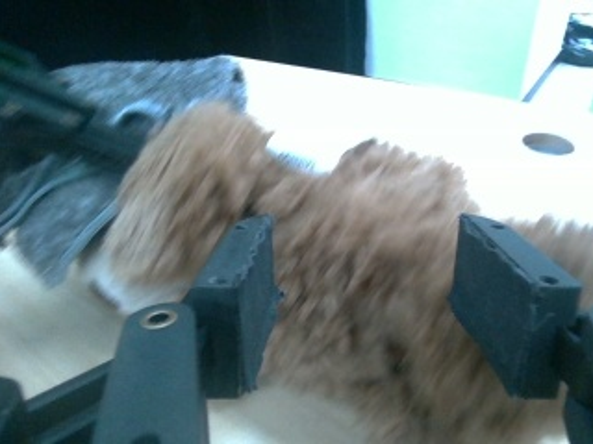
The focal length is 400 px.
<question>If you measured from the camera, how much farther would the point at (x=427, y=97) be than the point at (x=308, y=148)? Round it.</question>
<answer>0.07 meters</answer>
<question>If you measured from the camera, how much farther would the point at (x=32, y=293) be than the point at (x=32, y=224)? Round it.</question>
<answer>0.09 meters</answer>
<question>Estimate depth: the point at (x=47, y=245). Round it.</question>
<answer>0.22 meters</answer>
<question>how far is it the point at (x=73, y=176) to the point at (x=308, y=148)
Round it.</question>
<answer>0.25 meters</answer>
<question>Of the point at (x=73, y=176) and the point at (x=592, y=165), which lies nearer to the camera?</question>
<answer>the point at (x=73, y=176)</answer>
<question>What is the true 3D distance from the point at (x=427, y=97) to the point at (x=47, y=245)? Round it.</question>
<answer>0.44 meters</answer>
